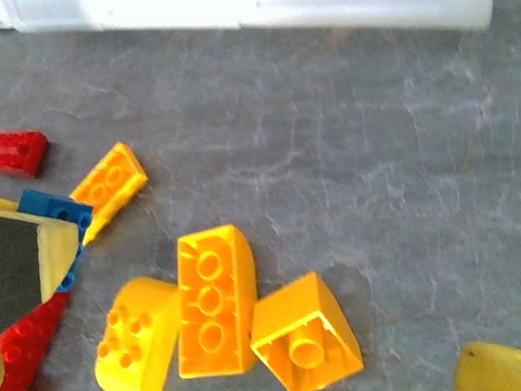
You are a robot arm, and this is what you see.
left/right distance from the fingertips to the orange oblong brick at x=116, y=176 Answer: left by 2.7 in
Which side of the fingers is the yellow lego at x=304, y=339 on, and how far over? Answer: right by 1.1 in
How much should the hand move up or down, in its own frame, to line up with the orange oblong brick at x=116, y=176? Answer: down by 1.5 in
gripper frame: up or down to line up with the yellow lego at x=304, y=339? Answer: down
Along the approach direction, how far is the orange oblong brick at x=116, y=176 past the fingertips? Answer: 7.4 in
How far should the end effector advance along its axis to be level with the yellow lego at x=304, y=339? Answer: 2.4 in
